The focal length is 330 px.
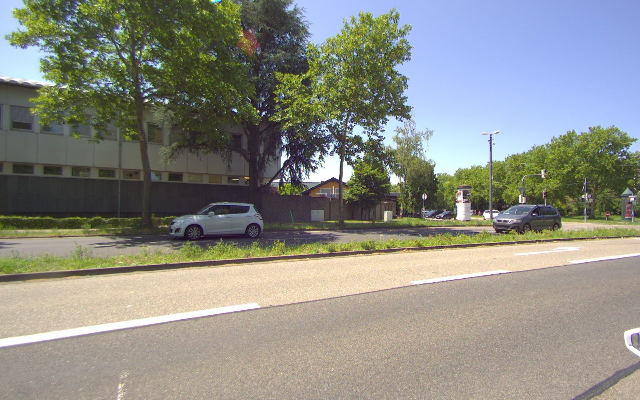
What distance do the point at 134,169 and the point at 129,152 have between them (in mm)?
1288

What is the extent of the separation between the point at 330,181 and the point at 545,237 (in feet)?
170

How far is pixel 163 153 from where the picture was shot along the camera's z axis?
24758 millimetres

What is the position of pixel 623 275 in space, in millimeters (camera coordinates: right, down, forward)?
(6517, 1524, 7108)

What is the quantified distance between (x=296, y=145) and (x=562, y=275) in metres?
19.2

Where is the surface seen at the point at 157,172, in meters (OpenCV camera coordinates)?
(-14.27, -2.46, 28.35)

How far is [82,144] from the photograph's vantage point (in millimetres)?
22329

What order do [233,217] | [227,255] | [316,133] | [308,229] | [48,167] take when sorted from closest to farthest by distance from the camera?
[227,255], [233,217], [308,229], [316,133], [48,167]

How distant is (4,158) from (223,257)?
70.8 ft

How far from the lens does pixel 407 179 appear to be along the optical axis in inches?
1909

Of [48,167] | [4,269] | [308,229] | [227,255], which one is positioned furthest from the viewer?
[48,167]

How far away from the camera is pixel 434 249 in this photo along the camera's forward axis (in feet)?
35.1

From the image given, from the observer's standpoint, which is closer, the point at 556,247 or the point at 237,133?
the point at 556,247

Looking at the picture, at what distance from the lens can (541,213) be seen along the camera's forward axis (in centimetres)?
1990

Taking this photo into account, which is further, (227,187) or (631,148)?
(631,148)

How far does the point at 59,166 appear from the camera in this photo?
72.2ft

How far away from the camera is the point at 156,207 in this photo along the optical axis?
2495cm

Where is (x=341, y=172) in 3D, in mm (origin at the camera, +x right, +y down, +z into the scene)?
(1202, -1865, 21029)

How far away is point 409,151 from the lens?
42.4 meters

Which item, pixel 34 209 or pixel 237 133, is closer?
pixel 34 209

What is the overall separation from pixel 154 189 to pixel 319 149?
1346 cm

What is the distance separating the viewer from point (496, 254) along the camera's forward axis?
9.73 meters

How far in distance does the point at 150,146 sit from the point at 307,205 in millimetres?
14025
